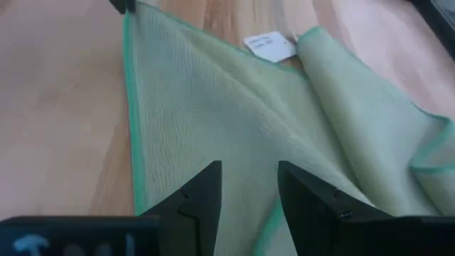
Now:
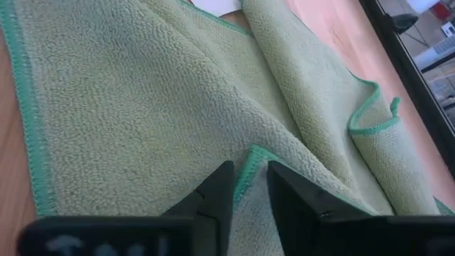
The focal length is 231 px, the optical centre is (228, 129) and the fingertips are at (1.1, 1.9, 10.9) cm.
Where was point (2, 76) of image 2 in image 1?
[123, 118]
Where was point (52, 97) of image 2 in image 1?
[149, 132]
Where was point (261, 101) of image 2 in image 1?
[313, 137]
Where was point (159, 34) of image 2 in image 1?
[224, 84]
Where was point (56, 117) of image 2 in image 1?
[151, 146]
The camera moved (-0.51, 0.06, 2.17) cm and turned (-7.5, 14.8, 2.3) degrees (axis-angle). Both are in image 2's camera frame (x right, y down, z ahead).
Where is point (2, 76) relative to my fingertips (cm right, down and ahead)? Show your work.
In image 1: (123, 118)
Lens distortion: small
Corrected for the turn = (123, 118) rotated by (7.5, -14.8, -2.3) degrees = (36, 89)
Disparity in x = 36 - 2 = 34 px
Pixels from centre = 36 - 228 = -192 px
Depth = (focal length · move right - pixels from centre · move ahead) / disparity = (231 · (-0.51) - (-192) · 2.17) / 34 = (-117.81 - (-416.64)) / 34 = 298.83 / 34 = 8.8 cm
Right of the camera = (x - centre x) · depth / focal length = (2 - 228) · 8.8 / 231 = -8.6 cm
Down from the camera = (y - centre y) · depth / focal length = (76 - 129) · 8.8 / 231 = -2.0 cm
Offset = (right, down, depth) - fingertips = (-8.6, -2.0, 8.8) - (1.1, 1.9, 10.9) = (-9.7, -3.9, -2.1) cm
Is that point where the fingertips would close? no
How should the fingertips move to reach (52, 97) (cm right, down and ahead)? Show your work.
In image 1: (149, 132)
Lens distortion: small
Corrected for the turn = (149, 132) rotated by (7.5, -14.8, -2.3) degrees = (73, 105)
Disparity in x = 73 - 52 = 21 px
Pixels from centre = 73 - 228 = -155 px
Depth = (focal length · move right - pixels from centre · move ahead) / disparity = (231 · (-0.51) - (-155) · 2.17) / 21 = (-117.81 - (-336.35)) / 21 = 218.54 / 21 = 10.4 cm
Right of the camera = (x - centre x) · depth / focal length = (52 - 228) · 10.4 / 231 = -7.9 cm
Down from the camera = (y - centre y) · depth / focal length = (97 - 129) · 10.4 / 231 = -1.4 cm
Offset = (right, down, depth) - fingertips = (-7.9, -1.4, 10.4) - (1.1, 1.9, 10.9) = (-9.0, -3.3, -0.5) cm
Is that point where the fingertips would close? no
